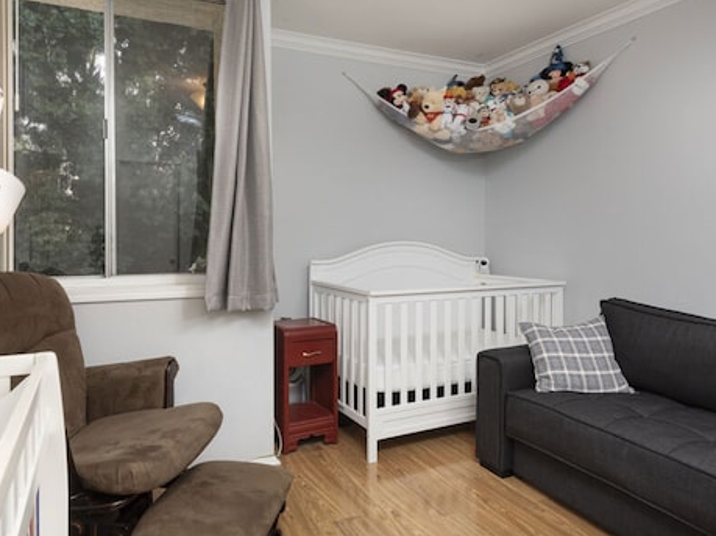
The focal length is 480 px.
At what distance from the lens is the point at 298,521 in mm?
2012

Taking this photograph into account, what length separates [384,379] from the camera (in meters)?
2.59

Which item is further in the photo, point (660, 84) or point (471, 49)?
point (471, 49)

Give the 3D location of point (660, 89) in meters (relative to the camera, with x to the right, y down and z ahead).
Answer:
(1.64, -0.98, 2.67)

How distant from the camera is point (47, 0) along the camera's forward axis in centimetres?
201

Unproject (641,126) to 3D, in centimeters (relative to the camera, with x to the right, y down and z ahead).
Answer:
(159, -80, 277)

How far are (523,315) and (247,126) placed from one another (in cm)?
198

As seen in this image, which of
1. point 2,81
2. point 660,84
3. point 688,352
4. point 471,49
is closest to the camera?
point 2,81

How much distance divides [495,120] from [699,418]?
6.56 ft

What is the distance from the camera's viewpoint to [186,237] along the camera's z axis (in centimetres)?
236

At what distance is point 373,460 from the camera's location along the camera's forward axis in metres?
2.56

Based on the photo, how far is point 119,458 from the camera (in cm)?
145

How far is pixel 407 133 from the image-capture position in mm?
3518

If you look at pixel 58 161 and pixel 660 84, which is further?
pixel 660 84

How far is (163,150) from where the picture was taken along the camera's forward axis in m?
2.29

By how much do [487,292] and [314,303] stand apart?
1075 mm

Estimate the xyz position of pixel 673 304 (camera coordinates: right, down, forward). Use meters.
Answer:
(1.67, 0.19, 2.68)

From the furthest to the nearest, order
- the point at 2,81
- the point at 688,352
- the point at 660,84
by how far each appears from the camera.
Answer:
the point at 660,84
the point at 688,352
the point at 2,81

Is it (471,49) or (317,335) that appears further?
(471,49)

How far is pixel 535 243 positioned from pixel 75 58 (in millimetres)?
2986

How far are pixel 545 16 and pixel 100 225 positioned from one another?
279 centimetres

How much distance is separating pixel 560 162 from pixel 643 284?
0.95 meters

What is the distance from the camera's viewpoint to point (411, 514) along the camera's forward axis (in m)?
2.09
